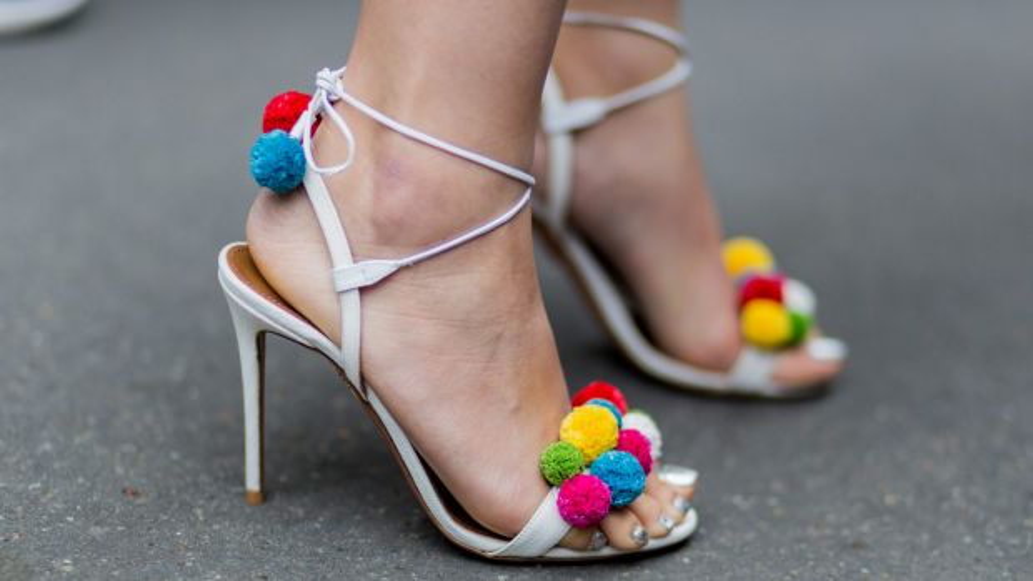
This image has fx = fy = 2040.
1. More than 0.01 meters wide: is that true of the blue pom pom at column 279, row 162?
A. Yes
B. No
A
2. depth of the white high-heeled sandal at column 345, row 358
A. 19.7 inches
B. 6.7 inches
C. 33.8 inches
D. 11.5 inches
C
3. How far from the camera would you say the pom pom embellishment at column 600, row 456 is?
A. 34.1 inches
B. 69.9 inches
A
